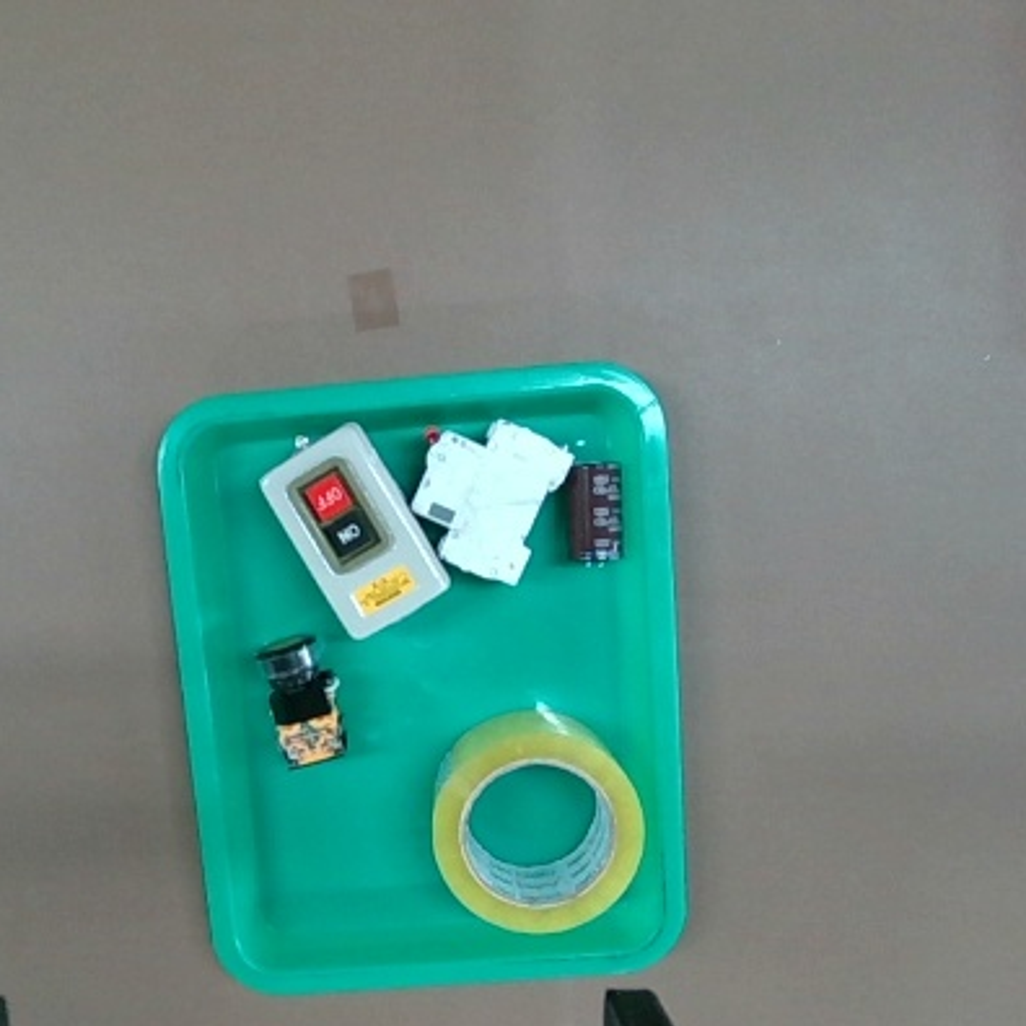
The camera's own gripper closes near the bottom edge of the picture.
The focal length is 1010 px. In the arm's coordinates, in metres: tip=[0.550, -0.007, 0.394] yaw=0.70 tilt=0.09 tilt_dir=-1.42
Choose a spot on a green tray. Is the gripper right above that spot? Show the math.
Green tray: pixel (319, 856)
Going straight down, the gripper lands at: (393, 624)
Gap right in the image ≈ -0.045 m
Gap up in the image ≈ -0.135 m
Image right, in the arm's axes = (cos(yaw), sin(yaw)) = (cos(0.70), sin(0.70)) = (0.765, 0.644)
Image up, in the arm's axes = (-sin(yaw), cos(yaw)) = (-0.644, 0.765)
Move = gap right · image right + gap up · image up = -0.045 · (0.765, 0.644) + (-0.135) · (-0.644, 0.765) = (0.053, -0.132) m
Target = tip + move = (0.550, -0.007) + (0.053, -0.132) = (0.603, -0.139) m
Distance to move = √(0.053² + (-0.132)²) = 0.142 m
Lined up (within 0.02 m)? 0.142 ≥ 0.02, so no
